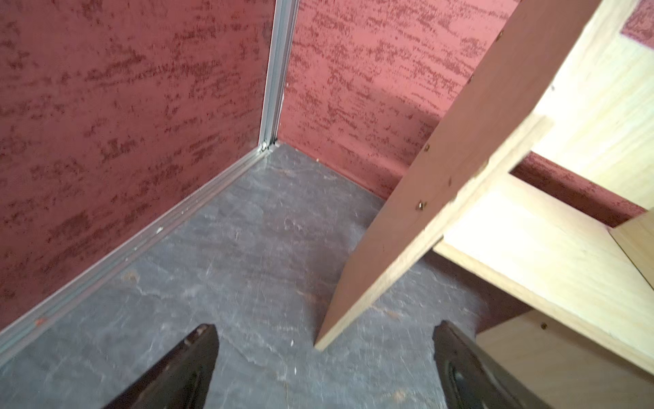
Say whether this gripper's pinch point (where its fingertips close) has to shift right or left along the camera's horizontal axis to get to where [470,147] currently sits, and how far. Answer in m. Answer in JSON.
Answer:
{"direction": "right", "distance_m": 0.085}

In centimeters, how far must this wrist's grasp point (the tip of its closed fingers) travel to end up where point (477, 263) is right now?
10.1

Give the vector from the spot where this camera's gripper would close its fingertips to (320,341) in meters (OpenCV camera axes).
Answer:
(-0.006, 0.113, 0.196)

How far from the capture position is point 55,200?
0.249 meters

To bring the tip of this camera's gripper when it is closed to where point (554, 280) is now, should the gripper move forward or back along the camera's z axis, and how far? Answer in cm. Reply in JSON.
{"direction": "forward", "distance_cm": 5.1}

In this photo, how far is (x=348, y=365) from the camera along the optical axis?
307mm

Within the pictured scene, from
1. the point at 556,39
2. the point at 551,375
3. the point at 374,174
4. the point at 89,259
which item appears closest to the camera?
the point at 556,39

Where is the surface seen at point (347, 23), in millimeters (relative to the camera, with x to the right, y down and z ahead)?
(43, -314, 427)

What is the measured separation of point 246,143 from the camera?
565 mm

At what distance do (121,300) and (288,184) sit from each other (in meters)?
0.312

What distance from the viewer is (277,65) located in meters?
0.487

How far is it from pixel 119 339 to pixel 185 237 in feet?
0.442

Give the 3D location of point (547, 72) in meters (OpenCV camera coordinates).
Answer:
(0.093, -0.051, 0.096)

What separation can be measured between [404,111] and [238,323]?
1.499 feet

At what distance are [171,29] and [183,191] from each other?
0.822 feet

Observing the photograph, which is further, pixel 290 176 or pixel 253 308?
pixel 290 176

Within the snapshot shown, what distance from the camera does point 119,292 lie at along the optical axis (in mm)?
280

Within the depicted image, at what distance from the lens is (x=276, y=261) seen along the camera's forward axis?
1.219 ft

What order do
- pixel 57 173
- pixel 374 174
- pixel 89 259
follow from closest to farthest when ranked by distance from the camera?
pixel 57 173, pixel 89 259, pixel 374 174

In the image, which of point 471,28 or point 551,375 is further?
point 471,28

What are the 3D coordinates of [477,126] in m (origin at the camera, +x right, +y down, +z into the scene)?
(0.094, -0.044, 0.140)

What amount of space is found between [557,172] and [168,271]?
0.669m

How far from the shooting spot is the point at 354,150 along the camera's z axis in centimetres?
56.3

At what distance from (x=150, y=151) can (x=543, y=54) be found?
416 millimetres

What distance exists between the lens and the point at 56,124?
221mm

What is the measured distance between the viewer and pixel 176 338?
0.268 m

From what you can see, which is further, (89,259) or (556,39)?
(89,259)
